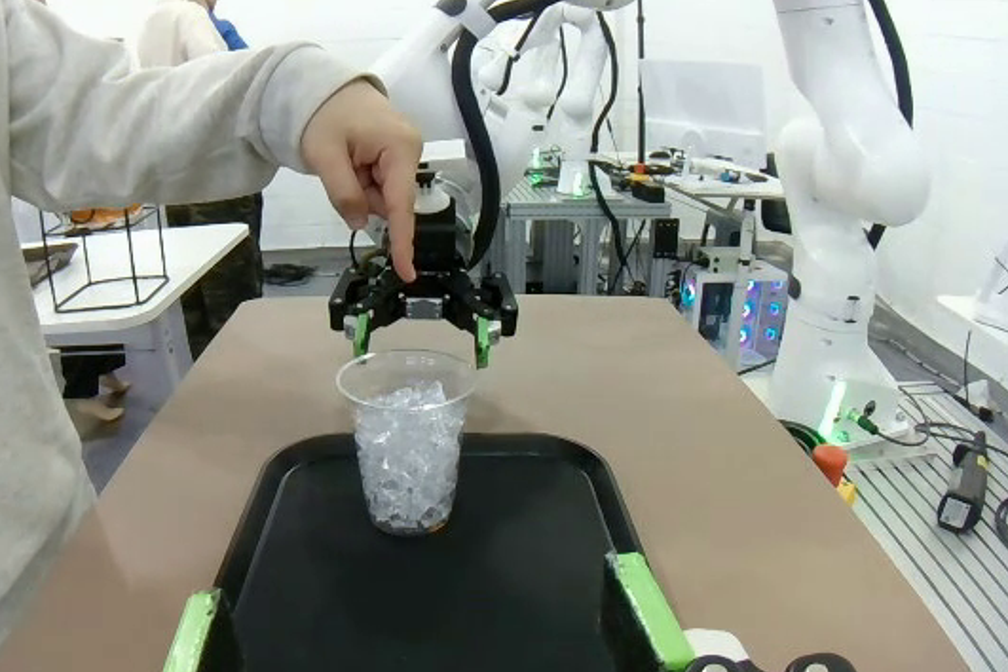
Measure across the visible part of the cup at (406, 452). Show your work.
Actual span ≈ 12.5 cm
Endpoints: (406, 352), (406, 534)
Apparent span = 534 − 352 = 182 px
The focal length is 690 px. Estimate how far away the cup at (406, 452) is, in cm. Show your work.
Depth = focal length × actual span / apparent span = 690 × 12.5 / 182 = 47.4 cm
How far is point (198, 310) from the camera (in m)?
2.222
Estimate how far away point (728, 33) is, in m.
3.472
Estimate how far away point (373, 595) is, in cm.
40.8
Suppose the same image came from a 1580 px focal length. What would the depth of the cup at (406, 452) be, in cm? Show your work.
Depth = focal length × actual span / apparent span = 1580 × 12.5 / 182 = 108.5 cm
